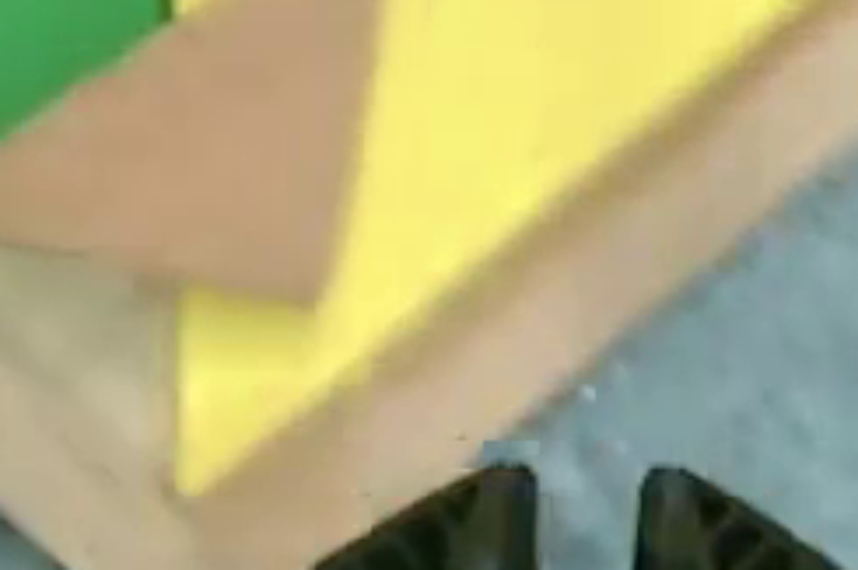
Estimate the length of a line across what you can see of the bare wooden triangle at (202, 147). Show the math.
Actual size: about 2.3 cm
Opposite edges: (141, 44), (294, 303)
Apparent size = sqrt((294 - 141)^2 + (303 - 44)^2) = 301 px
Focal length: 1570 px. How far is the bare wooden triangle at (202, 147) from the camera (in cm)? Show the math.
Depth = focal length * actual size / apparent size = 1570 * 2.3 / 301 = 12.0 cm
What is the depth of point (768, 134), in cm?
13.0
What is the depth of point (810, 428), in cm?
14.6
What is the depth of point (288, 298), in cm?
12.5
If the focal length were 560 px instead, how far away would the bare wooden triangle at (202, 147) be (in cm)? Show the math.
Depth = focal length * actual size / apparent size = 560 * 2.3 / 301 = 4.3 cm
